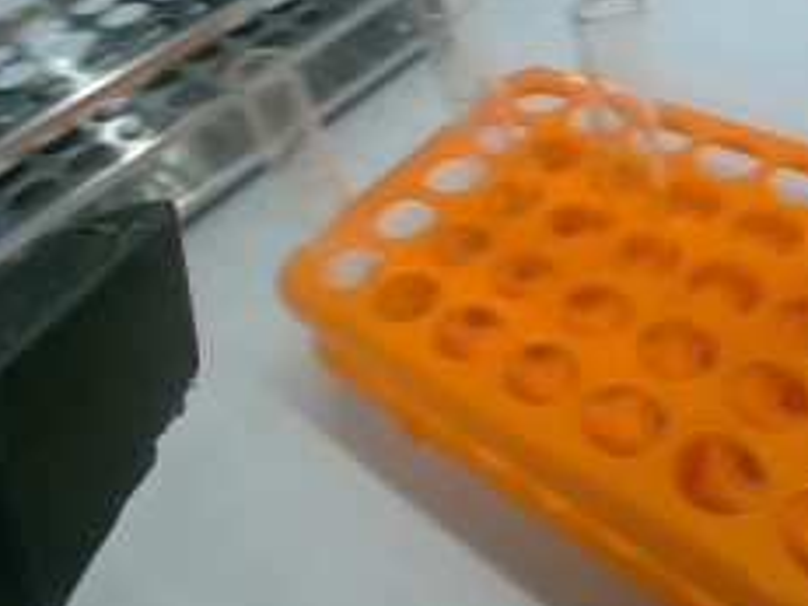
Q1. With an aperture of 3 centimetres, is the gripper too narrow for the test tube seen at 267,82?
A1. No

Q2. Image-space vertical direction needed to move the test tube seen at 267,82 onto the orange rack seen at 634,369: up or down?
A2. Down

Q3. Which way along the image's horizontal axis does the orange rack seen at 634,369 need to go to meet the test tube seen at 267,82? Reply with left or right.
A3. Left

